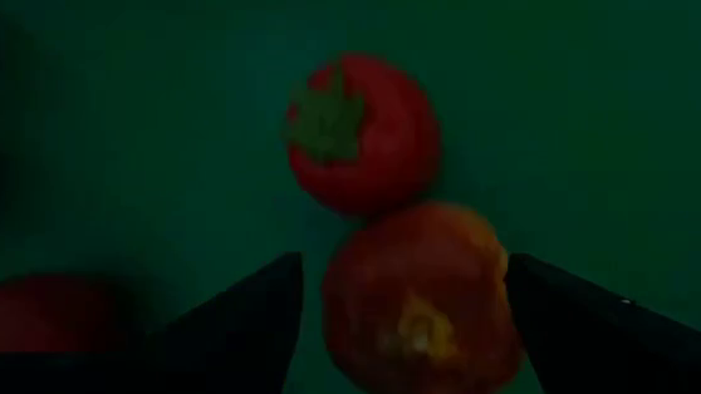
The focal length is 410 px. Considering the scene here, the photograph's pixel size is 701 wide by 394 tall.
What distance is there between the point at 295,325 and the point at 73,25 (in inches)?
10.12

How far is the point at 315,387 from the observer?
0.685 ft

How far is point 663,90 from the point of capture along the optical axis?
18.6 centimetres

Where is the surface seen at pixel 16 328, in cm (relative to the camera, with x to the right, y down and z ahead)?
(-14.3, 5.7, 18.1)

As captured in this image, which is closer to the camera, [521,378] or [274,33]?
[521,378]

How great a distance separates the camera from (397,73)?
0.161 meters

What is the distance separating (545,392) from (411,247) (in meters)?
0.059

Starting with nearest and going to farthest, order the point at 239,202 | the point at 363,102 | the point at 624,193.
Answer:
the point at 363,102 < the point at 624,193 < the point at 239,202

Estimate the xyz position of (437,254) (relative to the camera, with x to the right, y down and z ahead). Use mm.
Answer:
(29, 19, 131)

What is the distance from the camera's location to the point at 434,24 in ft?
0.688

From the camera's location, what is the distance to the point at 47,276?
0.688 feet

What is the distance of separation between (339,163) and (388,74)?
1.60 inches

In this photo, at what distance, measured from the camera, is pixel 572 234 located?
19.0 cm

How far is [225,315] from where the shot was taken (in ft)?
0.227

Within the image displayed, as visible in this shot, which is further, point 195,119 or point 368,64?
point 195,119

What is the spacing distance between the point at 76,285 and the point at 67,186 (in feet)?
0.225

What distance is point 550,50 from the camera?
198mm

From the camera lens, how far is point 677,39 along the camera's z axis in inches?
7.34

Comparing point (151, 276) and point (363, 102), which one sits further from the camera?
point (151, 276)

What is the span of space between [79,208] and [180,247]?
68 millimetres

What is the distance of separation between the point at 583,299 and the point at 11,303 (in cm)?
22.7

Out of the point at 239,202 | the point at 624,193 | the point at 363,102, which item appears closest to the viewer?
the point at 363,102

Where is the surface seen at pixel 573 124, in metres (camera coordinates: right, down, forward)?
(0.109, -0.035, 0.193)
